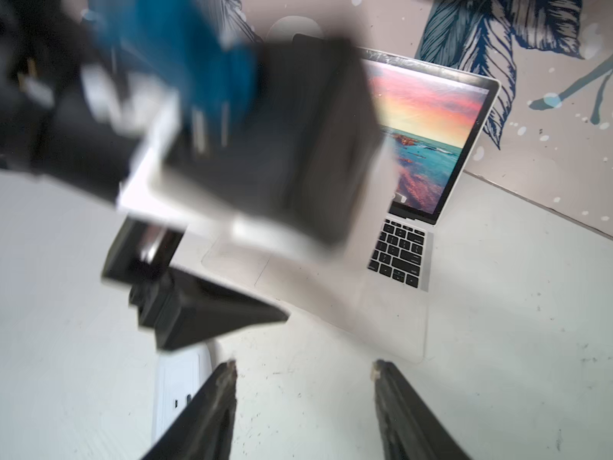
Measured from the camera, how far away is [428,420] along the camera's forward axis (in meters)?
0.067

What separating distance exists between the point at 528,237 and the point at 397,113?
0.309 meters

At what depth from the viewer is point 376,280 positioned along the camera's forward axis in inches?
14.60

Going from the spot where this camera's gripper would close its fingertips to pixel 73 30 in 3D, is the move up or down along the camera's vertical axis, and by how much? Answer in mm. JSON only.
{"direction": "up", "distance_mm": 106}

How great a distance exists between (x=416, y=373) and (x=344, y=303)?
0.111 meters

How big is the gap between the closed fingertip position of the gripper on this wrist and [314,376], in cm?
22.6

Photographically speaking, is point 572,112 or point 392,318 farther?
point 572,112

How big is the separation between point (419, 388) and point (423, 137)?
31.5 centimetres

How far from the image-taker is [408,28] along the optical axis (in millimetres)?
497

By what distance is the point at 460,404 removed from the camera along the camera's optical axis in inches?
11.38

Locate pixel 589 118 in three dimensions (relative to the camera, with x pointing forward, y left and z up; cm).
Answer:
(42.8, -47.3, 17.4)

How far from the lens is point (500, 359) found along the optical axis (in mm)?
321

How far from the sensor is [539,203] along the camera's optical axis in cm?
52.7

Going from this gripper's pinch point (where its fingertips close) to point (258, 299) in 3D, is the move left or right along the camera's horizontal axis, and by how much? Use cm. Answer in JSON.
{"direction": "left", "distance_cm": 2.5}

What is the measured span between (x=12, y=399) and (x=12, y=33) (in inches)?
14.06

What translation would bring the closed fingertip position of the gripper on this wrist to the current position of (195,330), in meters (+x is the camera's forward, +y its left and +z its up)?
(0.026, 0.053, 0.006)

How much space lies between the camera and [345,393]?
287 mm

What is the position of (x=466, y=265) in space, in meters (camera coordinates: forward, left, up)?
(0.402, -0.248, -0.051)

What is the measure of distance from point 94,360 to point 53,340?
5.9 centimetres

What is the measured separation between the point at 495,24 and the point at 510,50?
49mm

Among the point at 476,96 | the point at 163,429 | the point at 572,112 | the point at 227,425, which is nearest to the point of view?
the point at 227,425

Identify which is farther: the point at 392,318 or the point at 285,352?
the point at 392,318

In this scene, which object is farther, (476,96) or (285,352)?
(476,96)

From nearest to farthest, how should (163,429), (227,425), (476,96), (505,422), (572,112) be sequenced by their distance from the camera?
(227,425), (163,429), (505,422), (476,96), (572,112)

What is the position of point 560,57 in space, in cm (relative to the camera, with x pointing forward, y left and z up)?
(40.8, -40.5, 25.7)

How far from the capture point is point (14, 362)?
0.920 feet

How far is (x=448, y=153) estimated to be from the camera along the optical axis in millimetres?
382
